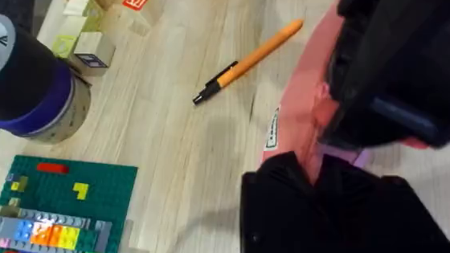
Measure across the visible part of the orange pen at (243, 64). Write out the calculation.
True size ≈ 14.4 cm
Edges: (193, 101), (303, 21)
Size in pixels = √((303 − 193)² + (101 − 21)²) = 136 px
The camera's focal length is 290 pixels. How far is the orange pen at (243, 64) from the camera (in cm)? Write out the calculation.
Distance = focal length × true size ÷ size in pixels = 290 × 14.4 ÷ 136 = 30.7 cm
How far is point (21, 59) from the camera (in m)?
0.27
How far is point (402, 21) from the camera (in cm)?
9.6
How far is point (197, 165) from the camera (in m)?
0.29
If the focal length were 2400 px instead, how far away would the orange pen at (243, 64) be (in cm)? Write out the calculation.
Distance = focal length × true size ÷ size in pixels = 2400 × 14.4 ÷ 136 = 254.1 cm
